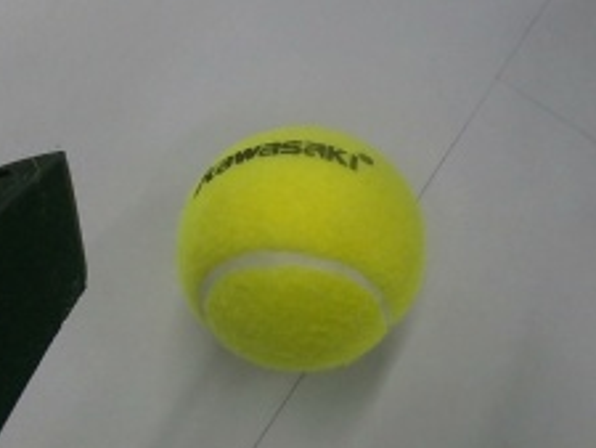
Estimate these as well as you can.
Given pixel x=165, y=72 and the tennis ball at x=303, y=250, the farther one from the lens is pixel x=165, y=72.
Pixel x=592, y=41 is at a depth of 0.248 m.
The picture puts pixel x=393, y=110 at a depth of 0.220 m.
